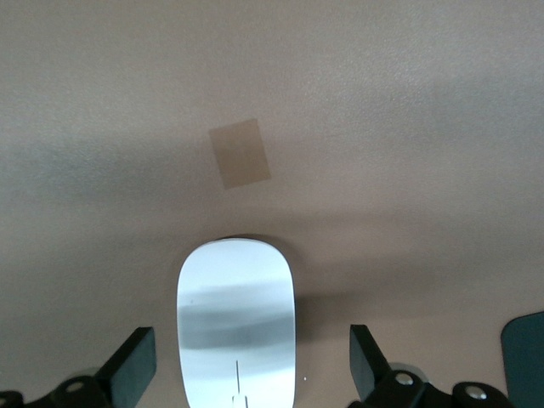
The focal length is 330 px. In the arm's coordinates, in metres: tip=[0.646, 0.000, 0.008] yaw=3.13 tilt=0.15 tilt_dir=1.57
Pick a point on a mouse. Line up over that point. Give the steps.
Mouse: at (236, 328)
Where the gripper would land: (253, 332)
Error right in the image ≈ -0.008 m
Error up in the image ≈ 0.003 m
Image right, in the arm's axes = (cos(yaw), sin(yaw)) = (cos(3.13), sin(3.13)) = (-1.000, 0.012)
Image up, in the arm's axes = (-sin(yaw), cos(yaw)) = (-0.012, -1.000)
Move = error right × image right + error up × image up = -0.008 × (-1.000, 0.012) + 0.003 × (-0.012, -1.000) = (0.008, -0.003) m
Target = tip + move = (0.646, 0.000) + (0.008, -0.003) = (0.654, -0.003) m
Length of the move = √(0.008² + (-0.003)²) = 0.009 m
Lined up before the move (within 0.02 m)? 0.009 < 0.02, so yes
